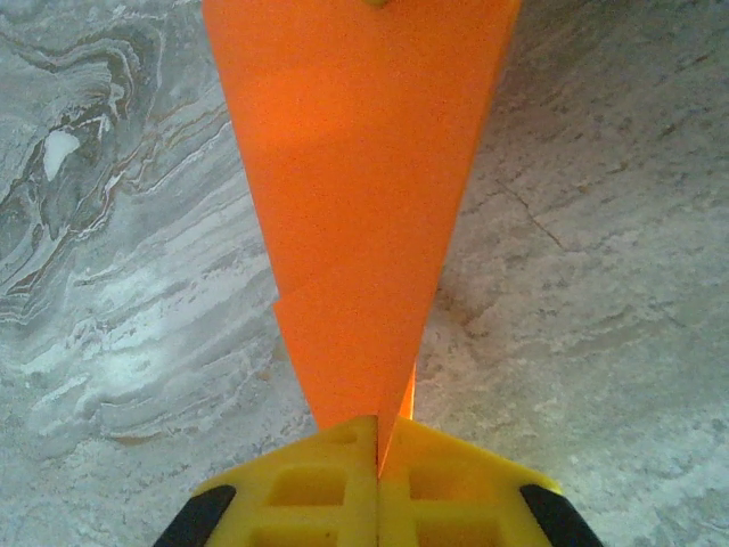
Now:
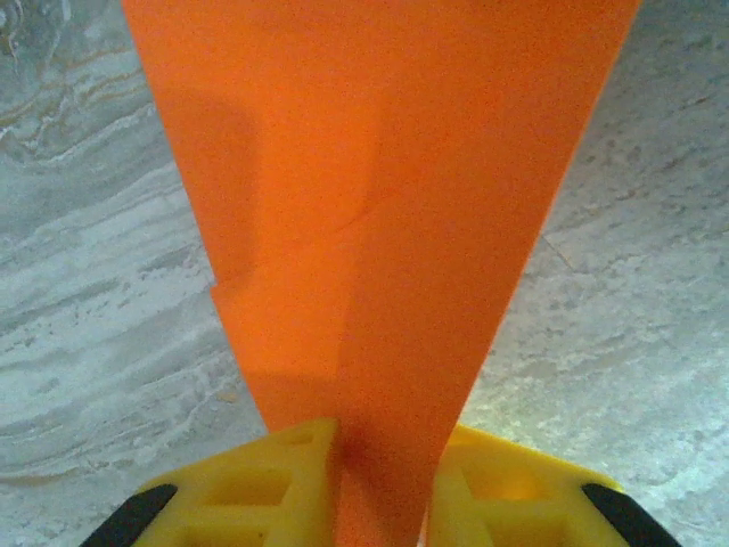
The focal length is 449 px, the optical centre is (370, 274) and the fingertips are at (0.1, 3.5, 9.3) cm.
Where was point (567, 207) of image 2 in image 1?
[556, 187]
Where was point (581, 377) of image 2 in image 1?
[577, 359]
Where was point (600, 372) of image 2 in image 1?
[598, 353]
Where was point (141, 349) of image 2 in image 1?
[203, 336]
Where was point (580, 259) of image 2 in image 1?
[571, 237]
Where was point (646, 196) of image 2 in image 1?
[641, 167]
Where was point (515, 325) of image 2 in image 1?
[507, 307]
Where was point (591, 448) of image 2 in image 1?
[592, 434]
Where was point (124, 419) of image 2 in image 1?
[192, 394]
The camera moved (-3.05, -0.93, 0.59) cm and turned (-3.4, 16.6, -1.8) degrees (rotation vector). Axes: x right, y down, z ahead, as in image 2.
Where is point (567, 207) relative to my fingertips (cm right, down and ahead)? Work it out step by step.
Same point in image 1: (556, 187)
Lens distortion: small
With the camera's turn undone = (556, 187) rotated by (3.4, -16.6, 1.8) degrees = (421, 170)
Parallax in x = 421 - 567 = -146 px
Pixels from centre = 421 - 370 = 51 px
Depth = (focal length * move right - pixels from centre * move ahead) / parallax = (449 * (-3.05) - 51 * 0.59) / (-146) = (-1369.45 - 30.09) / (-146) = -1399.54 / (-146) = 9.6 cm
Right of the camera = (x - centre x) * depth / focal length = (567 - 370) * 9.6 / 449 = 4.2 cm
Down from the camera = (y - centre y) * depth / focal length = (207 - 274) * 9.6 / 449 = -1.4 cm
Offset = (right, down, depth) - fingertips = (4.2, -1.4, 9.6) - (0.1, 3.5, 9.3) = (4.1, -4.9, 0.3) cm
Would closing now pinch that exact spot? no
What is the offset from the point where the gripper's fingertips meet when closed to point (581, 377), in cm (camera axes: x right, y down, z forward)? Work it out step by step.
Same point in image 1: (577, 359)
Lens distortion: small
With the camera's turn undone = (577, 359) rotated by (3.4, -16.6, 1.8) degrees = (431, 330)
Parallax in x = 431 - 581 = -150 px
Pixels from centre = 431 - 370 = 61 px
Depth = (focal length * move right - pixels from centre * move ahead) / parallax = (449 * (-3.05) - 61 * 0.59) / (-150) = (-1369.45 - 35.99) / (-150) = -1405.44 / (-150) = 9.4 cm
Right of the camera = (x - centre x) * depth / focal length = (581 - 370) * 9.4 / 449 = 4.4 cm
Down from the camera = (y - centre y) * depth / focal length = (377 - 274) * 9.4 / 449 = 2.2 cm
Offset = (right, down, depth) - fingertips = (4.4, 2.2, 9.4) - (0.1, 3.5, 9.3) = (4.3, -1.3, 0.1) cm
Would closing now pinch that exact spot? maybe
